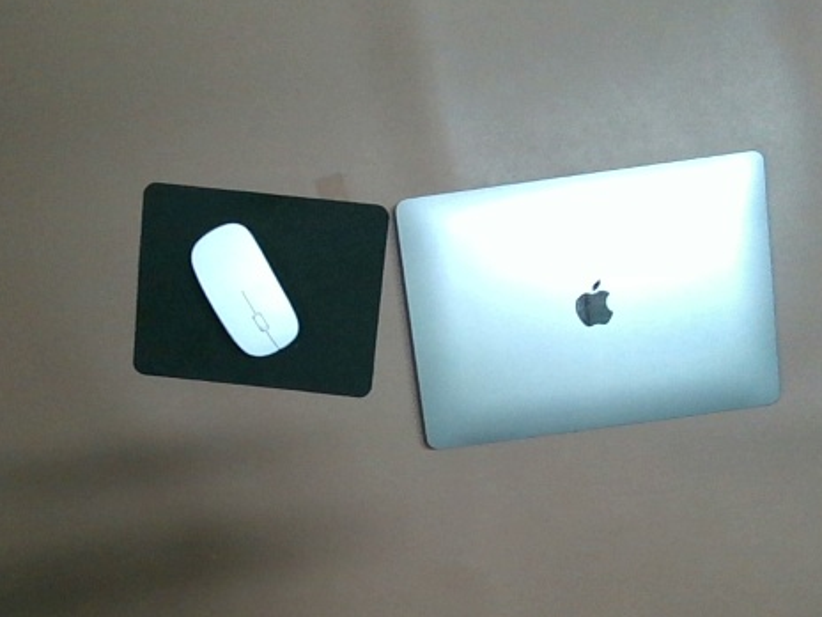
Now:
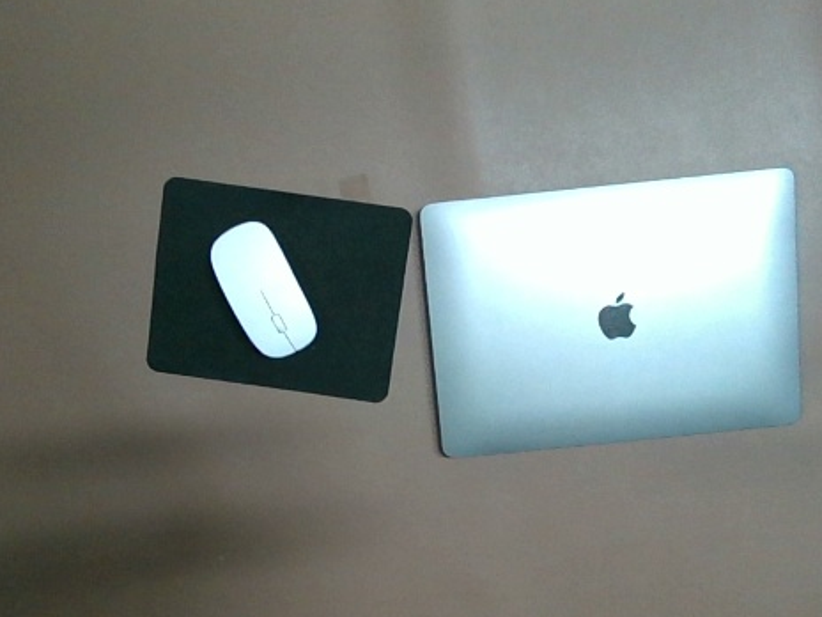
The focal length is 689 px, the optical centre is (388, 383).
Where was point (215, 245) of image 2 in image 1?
[195, 248]
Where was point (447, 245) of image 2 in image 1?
[424, 240]
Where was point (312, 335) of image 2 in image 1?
[294, 333]
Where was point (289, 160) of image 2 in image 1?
[266, 162]
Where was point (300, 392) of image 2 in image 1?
[285, 390]
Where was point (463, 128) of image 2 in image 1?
[435, 124]
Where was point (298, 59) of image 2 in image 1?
[270, 62]
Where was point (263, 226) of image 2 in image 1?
[242, 227]
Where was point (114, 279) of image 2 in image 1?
[98, 285]
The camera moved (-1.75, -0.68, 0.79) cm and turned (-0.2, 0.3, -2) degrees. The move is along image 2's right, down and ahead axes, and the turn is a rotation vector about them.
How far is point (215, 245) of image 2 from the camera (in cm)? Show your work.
Match in image 1: (195, 248)
Lens distortion: small
Without the rotation = (195, 248) rotated by (0.2, -0.3, 2) degrees = (196, 239)
Parallax in x = 196 - 215 = -19 px
Pixels from centre = 196 - 388 = -192 px
Depth = (focal length × move right - pixels from centre × move ahead) / parallax = (689 × (-1.75) - (-192) × 0.79) / (-19) = (-1205.75 - (-151.68)) / (-19) = -1054.07 / (-19) = 55.5 cm
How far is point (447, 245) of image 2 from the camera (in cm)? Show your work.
Match in image 1: (424, 240)
Lens distortion: small
Without the rotation = (424, 240) rotated by (0.2, -0.3, 2) degrees = (425, 239)
Parallax in x = 425 - 447 = -22 px
Pixels from centre = 425 - 388 = 37 px
Depth = (focal length × move right - pixels from centre × move ahead) / parallax = (689 × (-1.75) - 37 × 0.79) / (-22) = (-1205.75 - 29.23) / (-22) = -1234.98 / (-22) = 56.1 cm
